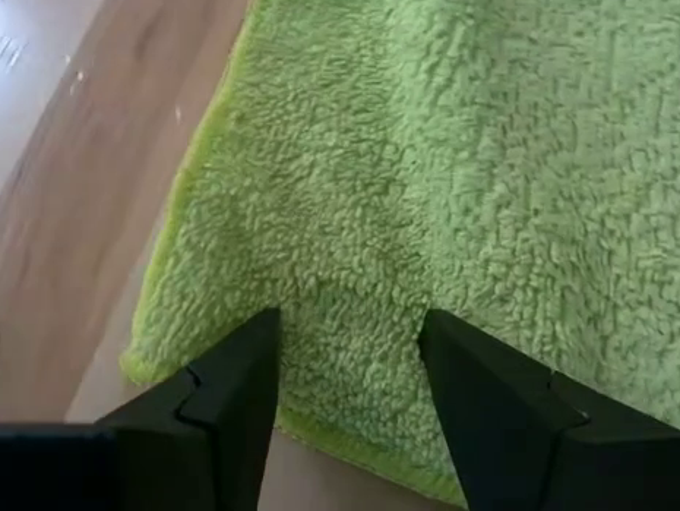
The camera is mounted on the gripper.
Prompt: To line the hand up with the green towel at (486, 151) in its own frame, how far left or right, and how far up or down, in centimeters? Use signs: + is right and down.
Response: (2.8, -4.0)

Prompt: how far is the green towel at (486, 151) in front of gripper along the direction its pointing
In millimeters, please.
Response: 12

